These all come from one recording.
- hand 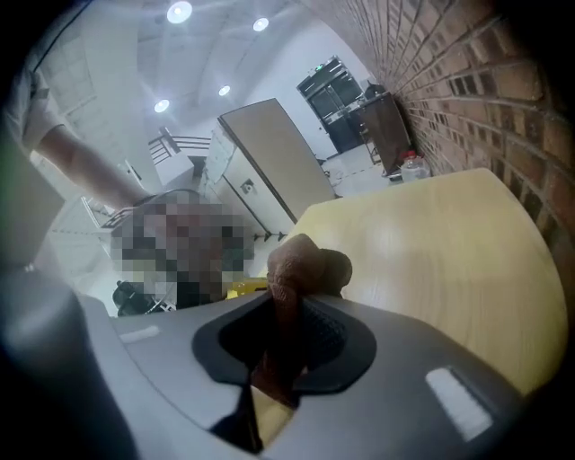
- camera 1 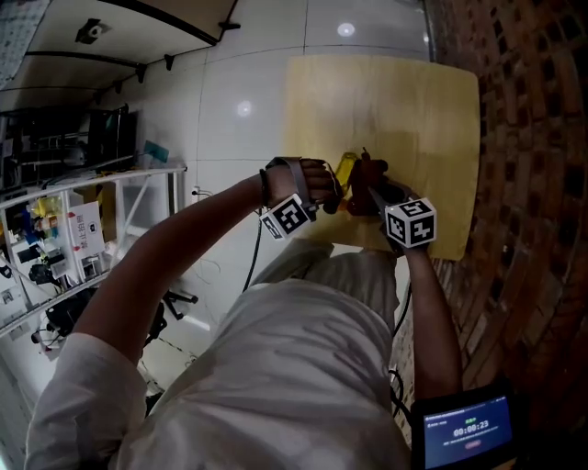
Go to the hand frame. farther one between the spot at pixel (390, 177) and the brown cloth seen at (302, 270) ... the spot at pixel (390, 177)
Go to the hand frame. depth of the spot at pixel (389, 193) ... 31.8 centimetres
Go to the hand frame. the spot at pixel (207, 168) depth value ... 218.2 centimetres
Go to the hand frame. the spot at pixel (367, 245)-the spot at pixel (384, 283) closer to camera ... the spot at pixel (384, 283)
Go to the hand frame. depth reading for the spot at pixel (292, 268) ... 10.1 centimetres
